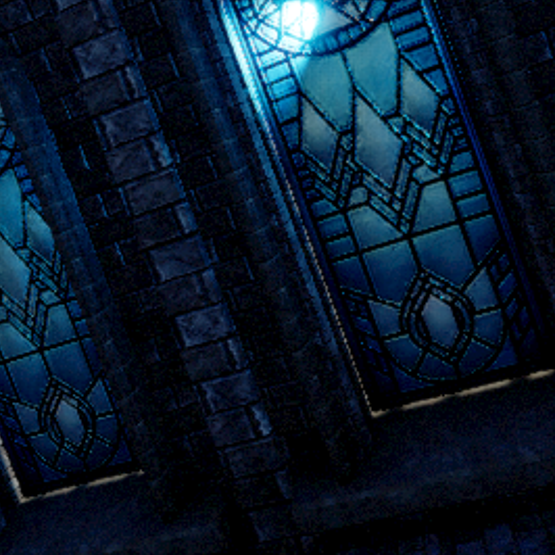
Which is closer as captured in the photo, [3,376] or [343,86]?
[343,86]

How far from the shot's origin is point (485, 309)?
478cm

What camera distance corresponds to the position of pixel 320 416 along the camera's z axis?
175 inches

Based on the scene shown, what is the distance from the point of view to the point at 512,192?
4427 millimetres

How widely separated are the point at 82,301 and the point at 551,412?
3058mm

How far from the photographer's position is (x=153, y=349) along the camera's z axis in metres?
4.80

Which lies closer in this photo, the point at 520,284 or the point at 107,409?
the point at 520,284

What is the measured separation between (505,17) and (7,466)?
5.04 m

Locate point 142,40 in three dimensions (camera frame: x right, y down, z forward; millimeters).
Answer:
(-893, -1574, 4171)

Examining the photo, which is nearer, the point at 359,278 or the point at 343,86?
the point at 343,86

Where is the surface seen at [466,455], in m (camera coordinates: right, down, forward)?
(1.13, 1.03, 4.40)

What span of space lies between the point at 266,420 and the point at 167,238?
1.40m

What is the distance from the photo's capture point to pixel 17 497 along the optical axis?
5721 millimetres

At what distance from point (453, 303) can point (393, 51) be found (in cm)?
178

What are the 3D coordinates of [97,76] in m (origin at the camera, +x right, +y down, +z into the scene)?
(-1.21, -1.35, 4.21)

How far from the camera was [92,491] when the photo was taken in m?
5.52

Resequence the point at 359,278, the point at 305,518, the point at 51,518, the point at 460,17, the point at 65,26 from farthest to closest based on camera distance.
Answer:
1. the point at 51,518
2. the point at 359,278
3. the point at 305,518
4. the point at 65,26
5. the point at 460,17

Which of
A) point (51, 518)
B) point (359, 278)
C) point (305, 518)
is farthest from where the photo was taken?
point (51, 518)

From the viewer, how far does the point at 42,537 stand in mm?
5219

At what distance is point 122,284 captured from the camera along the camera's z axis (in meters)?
4.69

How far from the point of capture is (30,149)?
13.8ft

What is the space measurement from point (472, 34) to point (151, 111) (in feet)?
6.75

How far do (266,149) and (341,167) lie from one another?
0.54m
